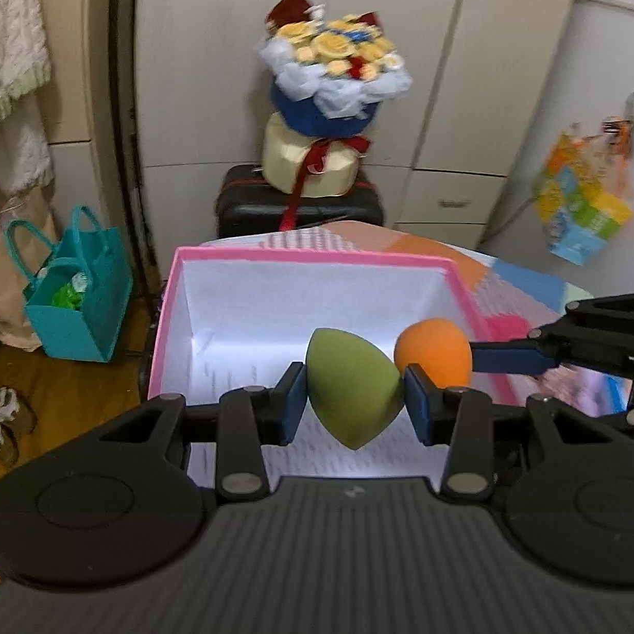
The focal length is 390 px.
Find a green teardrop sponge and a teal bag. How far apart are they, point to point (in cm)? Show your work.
Green teardrop sponge: pixel (354, 386), depth ≈ 13.7 cm
Teal bag: pixel (85, 335), depth ≈ 67.8 cm
Difference across the image ≈ 57.7 cm
Depth difference = 67.8 - 13.7 = 54.1 cm
Distance = √(difference across the image² + depth difference²) = √(57.7² + 54.1²) = 79.1 cm
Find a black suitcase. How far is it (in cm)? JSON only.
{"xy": [249, 207], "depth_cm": 73.3}
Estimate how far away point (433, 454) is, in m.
0.281
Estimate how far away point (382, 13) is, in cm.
69.2
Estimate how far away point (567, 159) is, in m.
0.771
